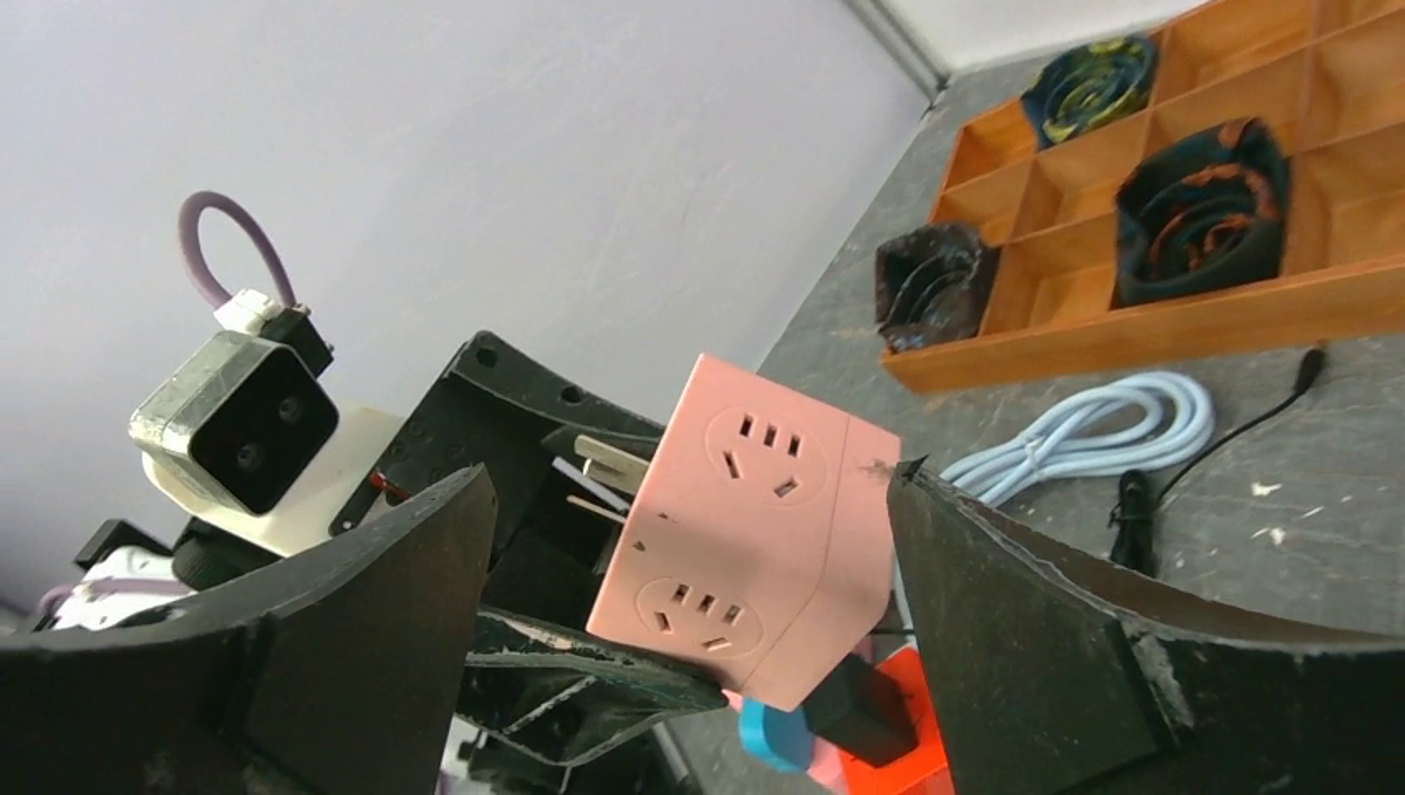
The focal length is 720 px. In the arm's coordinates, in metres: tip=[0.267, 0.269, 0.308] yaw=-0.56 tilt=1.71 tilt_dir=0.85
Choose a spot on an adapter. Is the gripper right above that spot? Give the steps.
Adapter: pixel (748, 575)
Going straight down, the gripper lands at: (786, 542)
Gap right in the image ≈ -0.009 m
Gap up in the image ≈ -0.006 m
Image right, in the arm's axes = (cos(yaw), sin(yaw)) = (cos(-0.56), sin(-0.56)) = (0.847, -0.531)
Image up, in the arm's axes = (-sin(yaw), cos(yaw)) = (0.531, 0.847)
Move = gap right * image right + gap up * image up = -0.009 * (0.847, -0.531) + (-0.006) * (0.531, 0.847) = (-0.011, 0.000) m
New position = tip + move = (0.267, 0.269) + (-0.011, 0.000) = (0.256, 0.269) m
Distance to move = sqrt((-0.011)^2 + 0.000^2) = 0.011 m
Lined up (within 0.02 m)? 0.011 < 0.02, so yes
